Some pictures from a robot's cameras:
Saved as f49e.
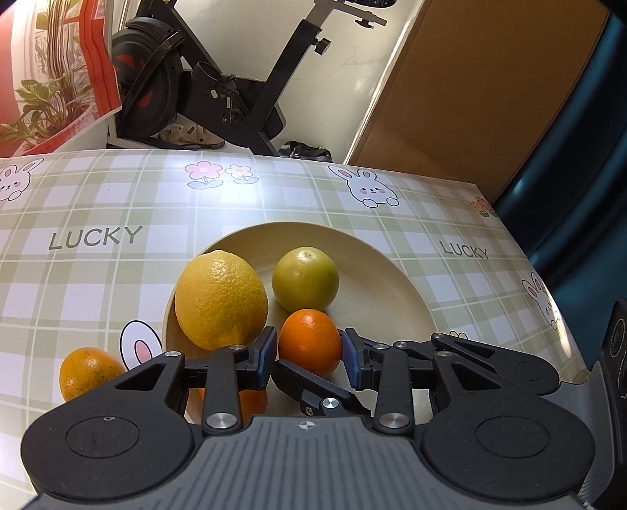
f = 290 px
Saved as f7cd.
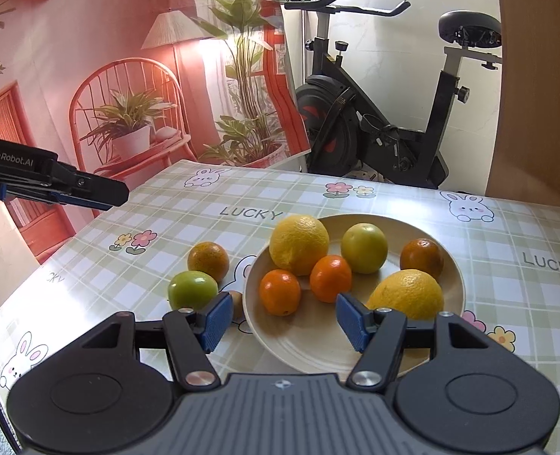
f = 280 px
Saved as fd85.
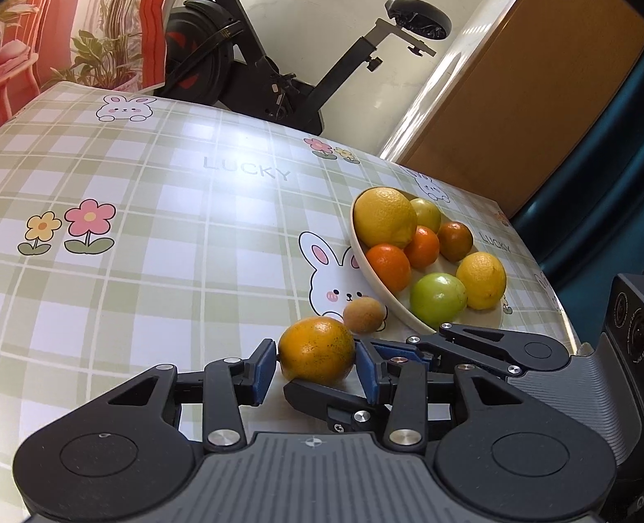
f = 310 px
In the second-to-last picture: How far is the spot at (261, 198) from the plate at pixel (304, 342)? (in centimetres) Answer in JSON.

{"answer_cm": 24.9}

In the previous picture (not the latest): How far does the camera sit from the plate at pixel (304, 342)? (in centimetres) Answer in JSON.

{"answer_cm": 21.0}

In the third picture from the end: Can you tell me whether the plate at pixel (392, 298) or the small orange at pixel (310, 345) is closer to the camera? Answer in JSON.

{"answer": "small orange"}

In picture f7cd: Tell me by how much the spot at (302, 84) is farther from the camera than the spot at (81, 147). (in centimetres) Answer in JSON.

{"answer_cm": 47.6}

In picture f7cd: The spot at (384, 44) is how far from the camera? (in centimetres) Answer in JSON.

{"answer_cm": 102.6}

